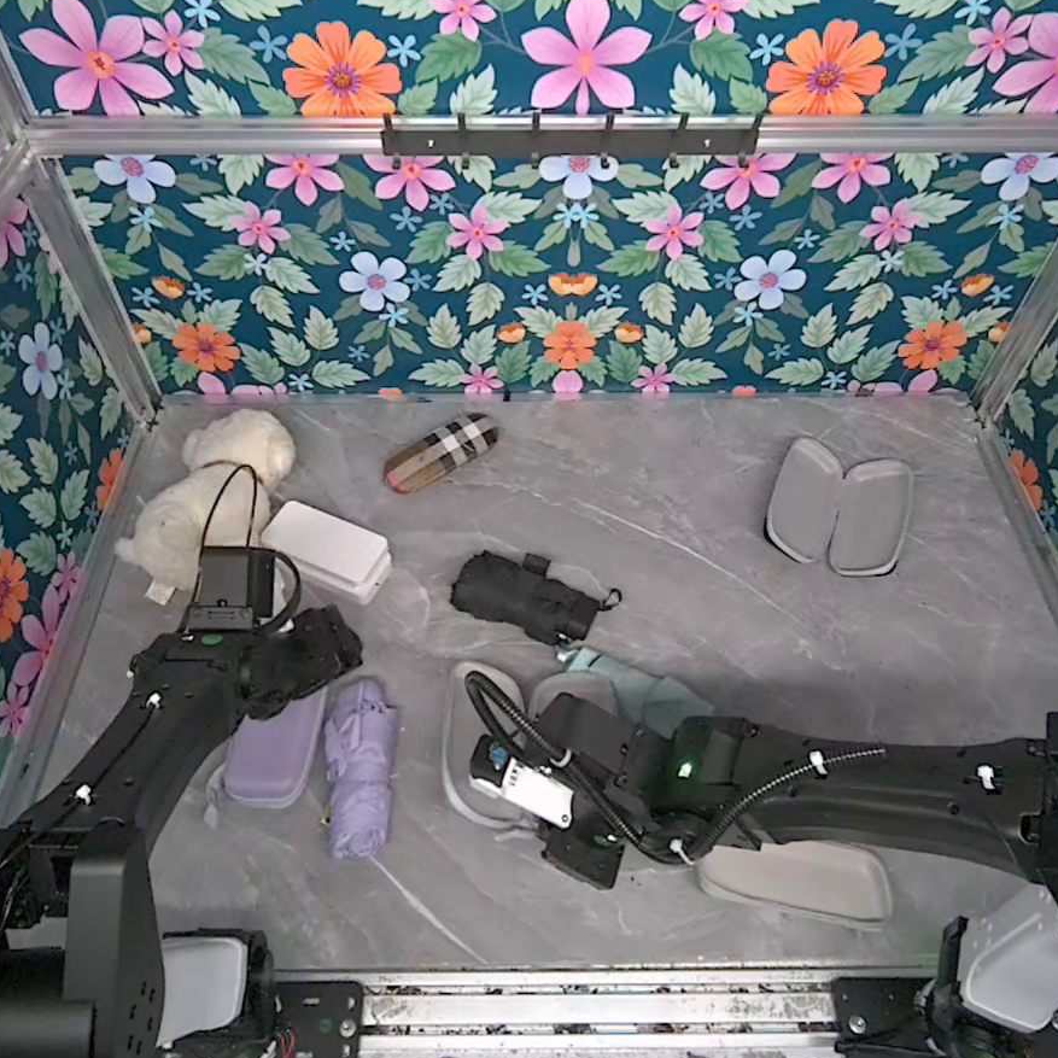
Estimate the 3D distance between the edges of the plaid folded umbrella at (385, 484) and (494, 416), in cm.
16.6
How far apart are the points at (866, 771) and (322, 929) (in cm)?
54.0
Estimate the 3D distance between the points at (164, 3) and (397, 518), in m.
0.598
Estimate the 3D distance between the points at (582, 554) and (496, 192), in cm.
44.1
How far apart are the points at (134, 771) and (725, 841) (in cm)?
36.8
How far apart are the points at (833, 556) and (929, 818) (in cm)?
59.4
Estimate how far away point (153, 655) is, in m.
0.633
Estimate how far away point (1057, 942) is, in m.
0.512
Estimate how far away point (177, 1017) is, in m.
0.553
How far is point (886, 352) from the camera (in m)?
1.214
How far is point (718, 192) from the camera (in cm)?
103.1
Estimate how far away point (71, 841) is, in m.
0.451
